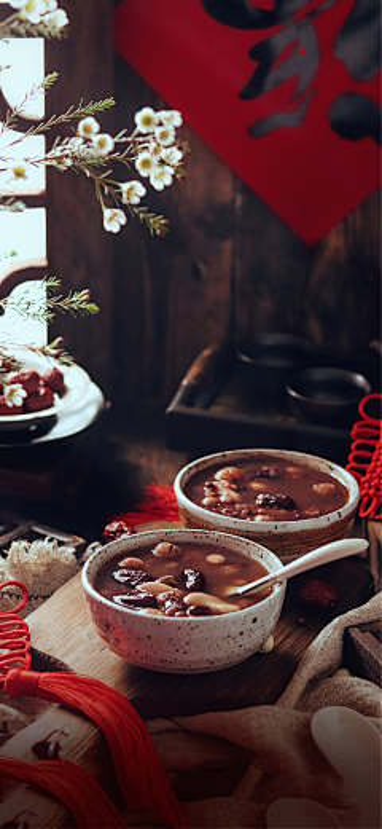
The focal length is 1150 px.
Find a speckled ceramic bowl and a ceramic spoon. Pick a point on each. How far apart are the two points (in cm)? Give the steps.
Speckled ceramic bowl: at (182, 630), depth ≈ 67.2 cm
Ceramic spoon: at (304, 565), depth ≈ 71.2 cm
Offset in the image plane ≈ 8.3 cm
Depth offset = 71.2 - 67.2 = 4.0 cm
Straight-line distance = √(offset in the image plane² + depth offset²) = √(8.3² + 4.0²) = 9.2 cm
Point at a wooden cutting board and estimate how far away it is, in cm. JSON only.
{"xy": [210, 687], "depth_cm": 70.6}
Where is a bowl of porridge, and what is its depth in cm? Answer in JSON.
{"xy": [182, 598], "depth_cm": 70.5}
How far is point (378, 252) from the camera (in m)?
1.20
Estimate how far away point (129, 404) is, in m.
1.15
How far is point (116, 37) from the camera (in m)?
0.82
